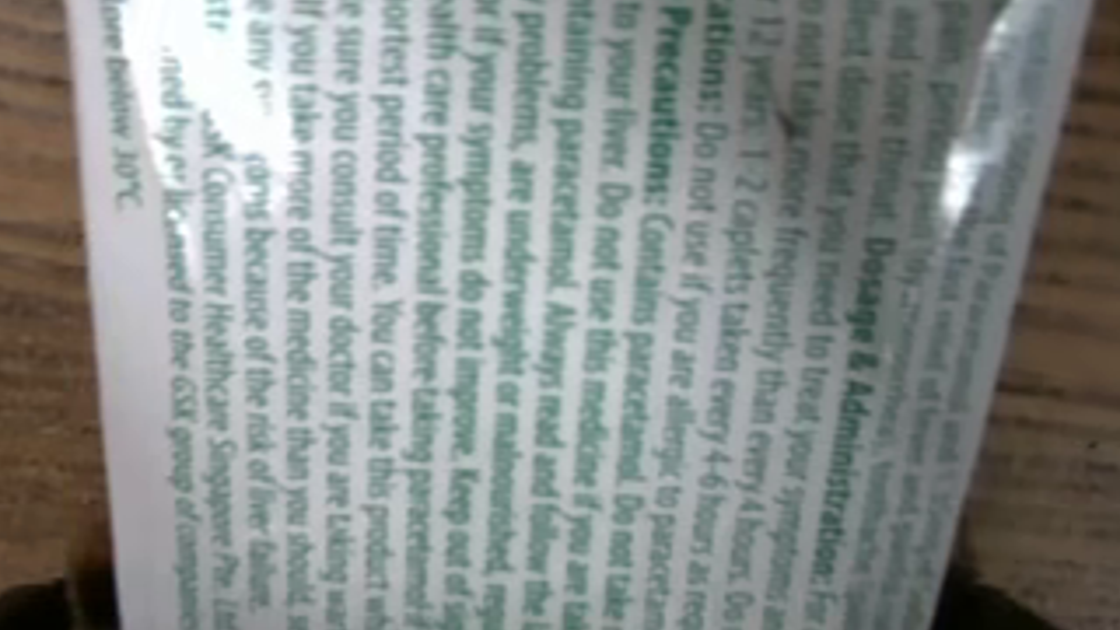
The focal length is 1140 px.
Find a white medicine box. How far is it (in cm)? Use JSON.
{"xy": [547, 239], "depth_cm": 5.9}
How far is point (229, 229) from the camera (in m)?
0.06
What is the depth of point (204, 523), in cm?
6.4
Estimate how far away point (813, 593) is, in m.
0.06
